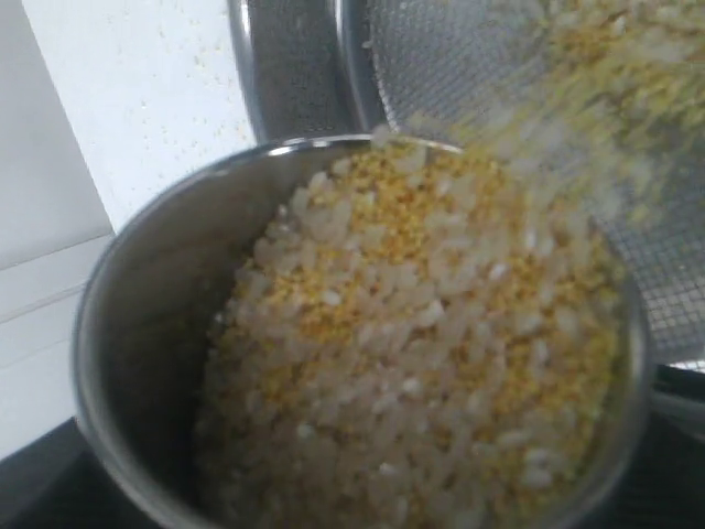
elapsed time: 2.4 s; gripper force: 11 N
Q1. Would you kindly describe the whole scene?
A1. A shiny metal cup holds a mix of whitish and yellow grains, and more of the same mix is at the upper right, blurred as if moving. Behind it is a metal mesh strainer with a smooth rim. A white surface with small specks on it is visible at the upper left.

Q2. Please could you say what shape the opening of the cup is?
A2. Round

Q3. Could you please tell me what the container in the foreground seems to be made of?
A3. Shiny metal, likely steel

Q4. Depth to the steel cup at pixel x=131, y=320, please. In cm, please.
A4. 8.8

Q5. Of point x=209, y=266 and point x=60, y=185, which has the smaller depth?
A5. point x=209, y=266

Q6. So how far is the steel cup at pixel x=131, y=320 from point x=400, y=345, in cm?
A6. 4.3

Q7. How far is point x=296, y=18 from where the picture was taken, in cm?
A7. 16.6

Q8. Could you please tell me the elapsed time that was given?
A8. 2.4 s

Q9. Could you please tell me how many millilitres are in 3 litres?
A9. There are 3,000 millilitres in 3 litres.

